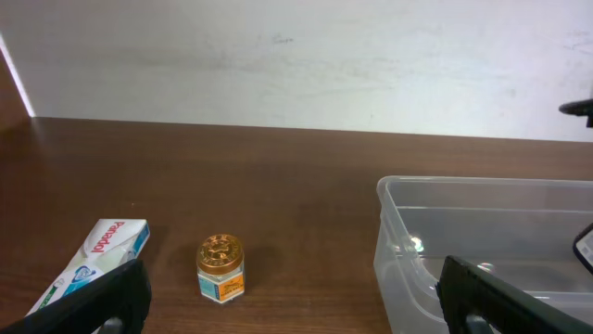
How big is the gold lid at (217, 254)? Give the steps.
Actual size ≈ 4.0 cm
Opposite edges: (196, 254), (243, 254)
Size in pixels = 243 - 196 = 47 px
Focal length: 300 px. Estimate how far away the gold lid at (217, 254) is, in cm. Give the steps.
Distance from the camera = focal length × actual size / size in pixels = 300 × 4.0 / 47 = 25.5 cm
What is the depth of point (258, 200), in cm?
41.0
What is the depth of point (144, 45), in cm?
56.0
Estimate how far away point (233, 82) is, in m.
0.590
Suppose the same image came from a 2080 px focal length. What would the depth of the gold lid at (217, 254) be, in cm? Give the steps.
Distance from the camera = focal length × actual size / size in pixels = 2080 × 4.0 / 47 = 177.0 cm
